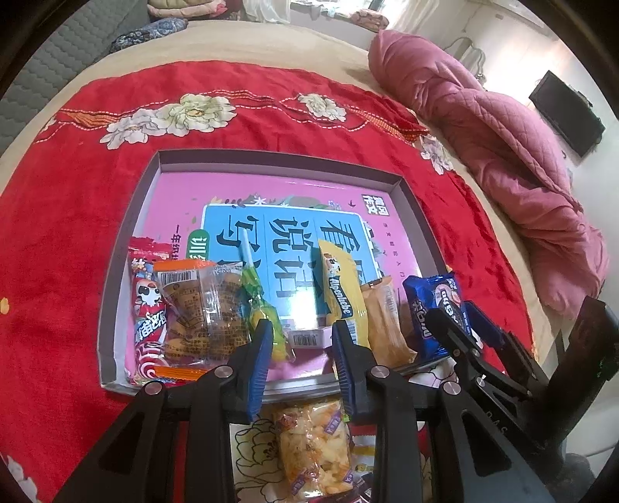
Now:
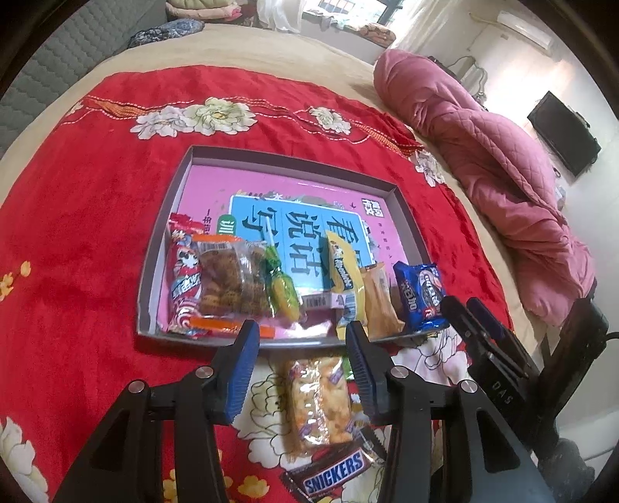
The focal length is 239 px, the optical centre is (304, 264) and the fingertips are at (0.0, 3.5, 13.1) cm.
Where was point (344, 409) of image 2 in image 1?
[343, 458]
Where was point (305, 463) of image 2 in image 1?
out of view
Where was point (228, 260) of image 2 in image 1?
[191, 296]
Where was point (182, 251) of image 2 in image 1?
[141, 285]
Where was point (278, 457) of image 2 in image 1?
out of view
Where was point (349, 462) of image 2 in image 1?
out of view
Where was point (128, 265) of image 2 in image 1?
[94, 299]
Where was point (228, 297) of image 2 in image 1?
[193, 344]
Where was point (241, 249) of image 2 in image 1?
[208, 278]
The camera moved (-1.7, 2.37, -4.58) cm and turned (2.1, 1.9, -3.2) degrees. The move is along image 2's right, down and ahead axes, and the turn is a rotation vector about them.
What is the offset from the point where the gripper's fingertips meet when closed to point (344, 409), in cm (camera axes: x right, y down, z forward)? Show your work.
Match in image 1: (343, 458)
Lens distortion: too large to triangulate
Depth ≈ 16.5 cm
Right of the camera ≈ 3.2 cm
Down from the camera ≈ 11.6 cm
Offset = (right, down, depth) - fingertips = (3.2, 11.6, 16.5) - (0.0, 3.5, 13.1) = (3.2, 8.1, 3.4) cm
If I closed now, would that point be between the fingertips? no
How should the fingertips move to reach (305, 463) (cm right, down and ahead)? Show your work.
Match in image 1: out of view, so can't triangulate
Depth ≈ 14.6 cm
Right of the camera ≈ 0.0 cm
Down from the camera ≈ 16.3 cm
Offset = (right, down, depth) - fingertips = (0.0, 16.3, 14.6) - (0.0, 3.5, 13.1) = (0.0, 12.8, 1.5) cm
If I closed now, would that point be between the fingertips? no
